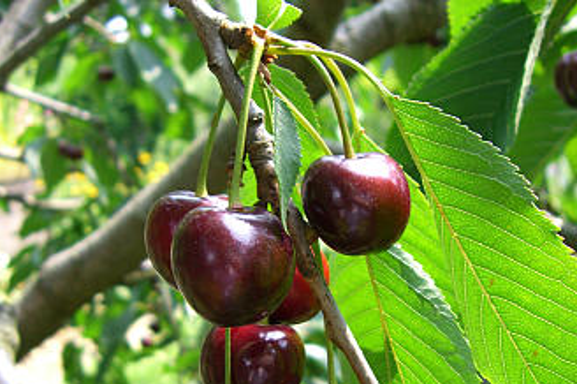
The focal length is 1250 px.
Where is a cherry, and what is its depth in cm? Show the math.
Location: (233, 263)
Endpoints: (180, 224), (282, 300)
Size in the image = √((282 - 180)² + (300 - 224)²) = 127 px
Actual size ≈ 2.5 cm
Distance = focal length × actual size / size in the image = 1250 × 2.5 / 127 = 24.6 cm
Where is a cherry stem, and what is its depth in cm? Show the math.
Location: (245, 124)
Endpoints: (231, 206), (257, 37)
Size in the image = √((257 - 231)² + (206 - 37)²) = 171 px
Actual size ≈ 3.5 cm
Distance = focal length × actual size / size in the image = 1250 × 3.5 / 171 = 25.6 cm
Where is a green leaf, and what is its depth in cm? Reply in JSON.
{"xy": [511, 280], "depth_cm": 28.2}
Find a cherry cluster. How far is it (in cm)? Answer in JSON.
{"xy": [268, 351], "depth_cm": 28.1}
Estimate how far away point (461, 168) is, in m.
0.283
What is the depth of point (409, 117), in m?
0.284
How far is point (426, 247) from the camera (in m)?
0.306
